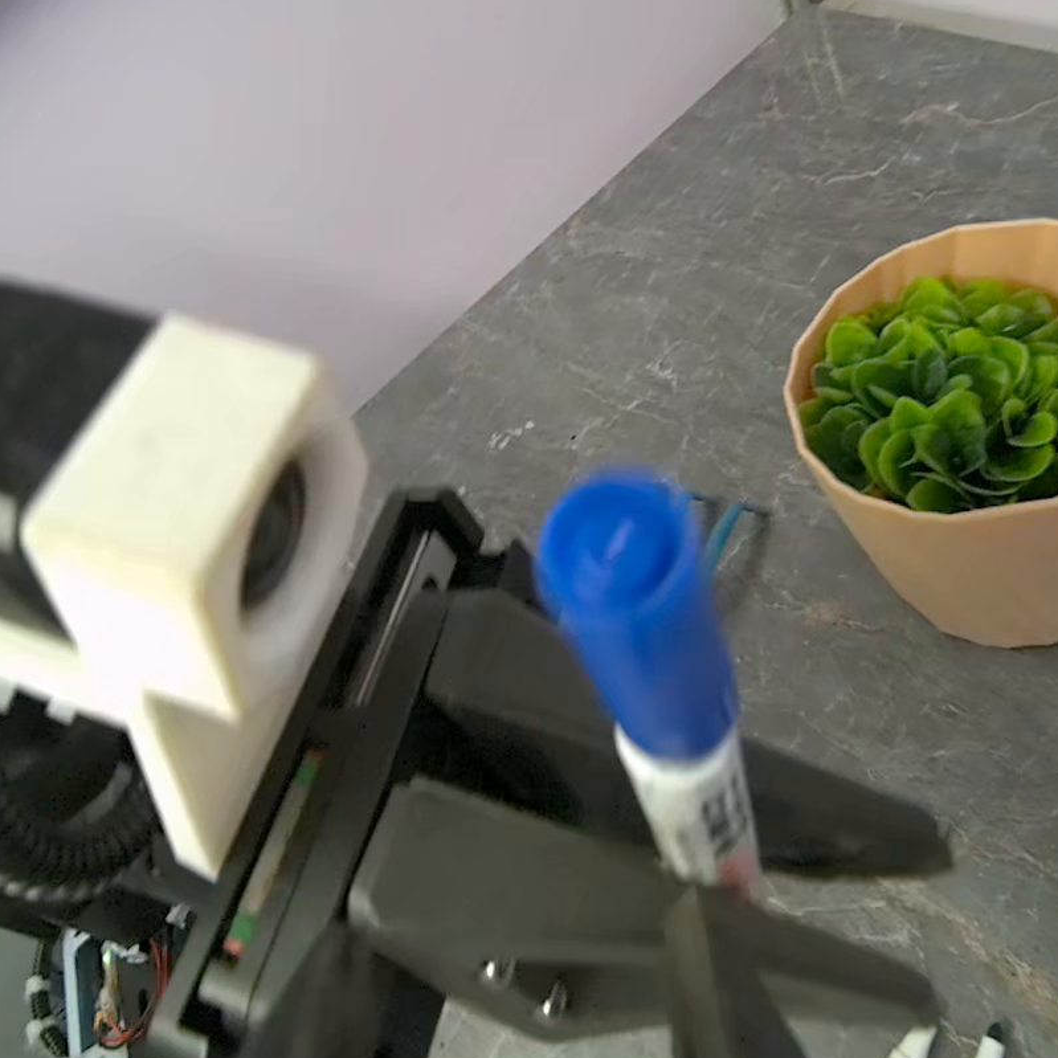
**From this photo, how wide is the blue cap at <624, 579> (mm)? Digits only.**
14

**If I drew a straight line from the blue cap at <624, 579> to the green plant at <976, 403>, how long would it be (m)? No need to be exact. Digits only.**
0.28

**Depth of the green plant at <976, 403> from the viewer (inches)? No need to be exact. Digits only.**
12

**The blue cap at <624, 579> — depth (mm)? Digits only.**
79

